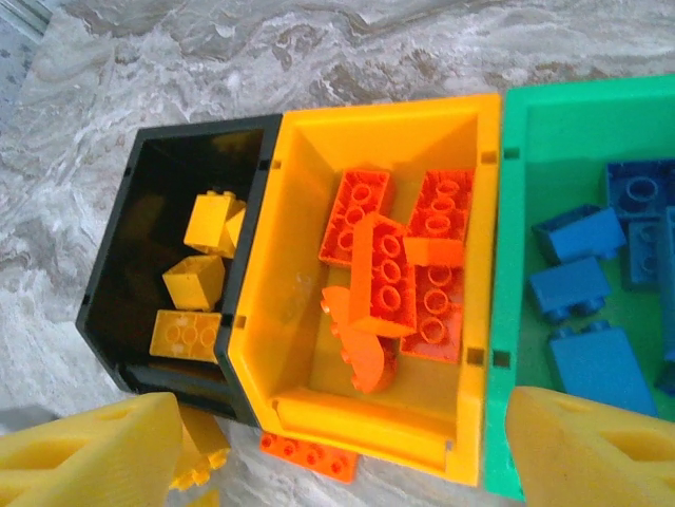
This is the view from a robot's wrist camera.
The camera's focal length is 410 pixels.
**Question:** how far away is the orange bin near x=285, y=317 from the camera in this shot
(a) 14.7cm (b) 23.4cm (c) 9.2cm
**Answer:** (b) 23.4cm

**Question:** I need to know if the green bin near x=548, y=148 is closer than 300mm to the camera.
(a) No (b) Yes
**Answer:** (b) Yes

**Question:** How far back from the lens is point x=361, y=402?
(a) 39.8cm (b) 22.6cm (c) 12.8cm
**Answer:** (b) 22.6cm

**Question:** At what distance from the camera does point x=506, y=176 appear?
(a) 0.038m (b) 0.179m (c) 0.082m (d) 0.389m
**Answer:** (b) 0.179m

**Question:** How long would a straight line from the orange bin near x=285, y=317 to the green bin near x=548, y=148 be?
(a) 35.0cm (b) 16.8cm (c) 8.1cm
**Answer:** (b) 16.8cm

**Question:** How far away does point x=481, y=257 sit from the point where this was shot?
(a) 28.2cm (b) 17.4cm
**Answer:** (b) 17.4cm

